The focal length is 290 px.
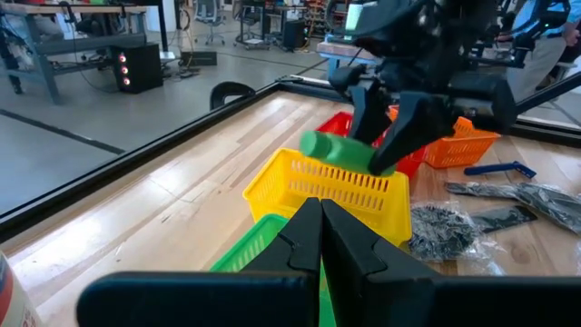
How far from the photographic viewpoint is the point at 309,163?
35.6 centimetres

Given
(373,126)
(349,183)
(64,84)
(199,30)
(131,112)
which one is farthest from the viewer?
(199,30)

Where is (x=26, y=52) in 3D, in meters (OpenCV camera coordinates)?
(-2.723, -1.168, 2.988)

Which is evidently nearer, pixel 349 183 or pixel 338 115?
pixel 349 183

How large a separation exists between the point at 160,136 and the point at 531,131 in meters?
0.737

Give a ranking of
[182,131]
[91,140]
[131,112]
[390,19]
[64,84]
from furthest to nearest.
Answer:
[64,84] → [131,112] → [91,140] → [182,131] → [390,19]

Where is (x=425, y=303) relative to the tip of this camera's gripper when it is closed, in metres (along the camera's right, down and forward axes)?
(0.007, -0.002, -0.072)

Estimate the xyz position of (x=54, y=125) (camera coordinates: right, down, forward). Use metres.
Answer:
(-1.980, -0.336, 2.426)

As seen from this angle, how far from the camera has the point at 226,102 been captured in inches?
26.05

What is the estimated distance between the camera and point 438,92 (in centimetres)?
24.5

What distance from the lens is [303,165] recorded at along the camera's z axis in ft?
1.178

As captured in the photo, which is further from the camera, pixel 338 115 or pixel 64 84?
pixel 64 84

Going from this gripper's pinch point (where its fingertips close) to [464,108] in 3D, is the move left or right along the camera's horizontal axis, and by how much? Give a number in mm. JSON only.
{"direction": "right", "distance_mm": 127}

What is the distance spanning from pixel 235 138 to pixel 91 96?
3350mm

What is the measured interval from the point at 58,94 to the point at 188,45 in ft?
6.557

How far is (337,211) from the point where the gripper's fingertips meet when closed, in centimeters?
1.9

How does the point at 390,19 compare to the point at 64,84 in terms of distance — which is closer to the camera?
the point at 390,19

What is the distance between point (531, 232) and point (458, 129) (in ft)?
0.758

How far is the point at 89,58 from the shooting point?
11.630ft

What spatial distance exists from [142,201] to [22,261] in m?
0.117

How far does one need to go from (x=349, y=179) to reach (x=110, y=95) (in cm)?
356.6

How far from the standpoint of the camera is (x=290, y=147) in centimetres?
50.5

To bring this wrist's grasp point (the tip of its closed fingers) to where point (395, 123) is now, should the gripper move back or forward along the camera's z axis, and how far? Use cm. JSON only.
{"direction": "forward", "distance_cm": 14.9}

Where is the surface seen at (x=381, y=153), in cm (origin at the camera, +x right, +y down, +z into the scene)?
(7.9, -1.1, 25.9)

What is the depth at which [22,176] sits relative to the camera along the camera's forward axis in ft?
5.841

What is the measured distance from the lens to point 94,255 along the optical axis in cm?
27.7

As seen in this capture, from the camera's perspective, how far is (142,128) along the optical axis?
2495 mm
